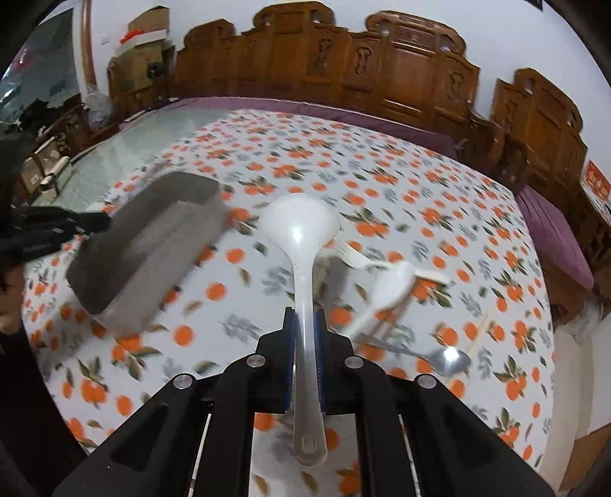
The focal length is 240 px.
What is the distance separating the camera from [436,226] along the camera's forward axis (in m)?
0.306

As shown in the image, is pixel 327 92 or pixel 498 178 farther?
pixel 327 92

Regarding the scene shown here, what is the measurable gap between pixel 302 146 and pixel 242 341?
0.393 m

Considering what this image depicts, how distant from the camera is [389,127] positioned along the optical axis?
882mm

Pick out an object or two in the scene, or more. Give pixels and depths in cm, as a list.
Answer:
- metal spoon (450,360): 17.5 cm
- white plastic fork (359,257): 26.2 cm
- orange-print tablecloth (401,191): 35.7 cm
- white plastic ladle (301,237): 15.1 cm
- grey tray (152,237): 26.7 cm

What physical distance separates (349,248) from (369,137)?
38.0 cm

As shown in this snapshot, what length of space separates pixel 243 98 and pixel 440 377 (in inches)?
59.78

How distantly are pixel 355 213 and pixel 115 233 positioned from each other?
325 mm

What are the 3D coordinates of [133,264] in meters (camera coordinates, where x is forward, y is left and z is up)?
(0.238, 0.212, -0.008)

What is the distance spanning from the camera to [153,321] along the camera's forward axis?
0.200 meters

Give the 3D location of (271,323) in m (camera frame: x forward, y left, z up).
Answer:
(0.210, 0.030, -0.060)

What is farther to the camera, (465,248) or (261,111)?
(261,111)

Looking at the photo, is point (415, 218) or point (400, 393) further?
point (415, 218)

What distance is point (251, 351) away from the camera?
191mm

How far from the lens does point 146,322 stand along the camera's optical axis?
19.4 cm

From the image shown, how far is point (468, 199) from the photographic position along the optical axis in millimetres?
367

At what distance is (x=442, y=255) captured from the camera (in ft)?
0.887

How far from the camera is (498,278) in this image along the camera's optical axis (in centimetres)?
25.0
